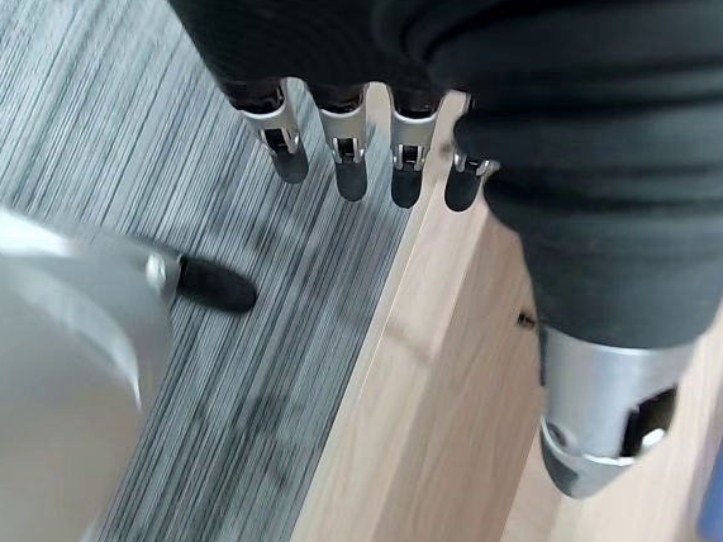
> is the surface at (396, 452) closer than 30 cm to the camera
No
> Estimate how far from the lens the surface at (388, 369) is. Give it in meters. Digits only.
0.574
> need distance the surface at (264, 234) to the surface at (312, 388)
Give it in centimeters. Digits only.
24.7
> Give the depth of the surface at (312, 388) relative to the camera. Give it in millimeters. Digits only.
611
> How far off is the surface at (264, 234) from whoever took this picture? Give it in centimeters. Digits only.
59.9
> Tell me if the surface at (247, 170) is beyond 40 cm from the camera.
Yes
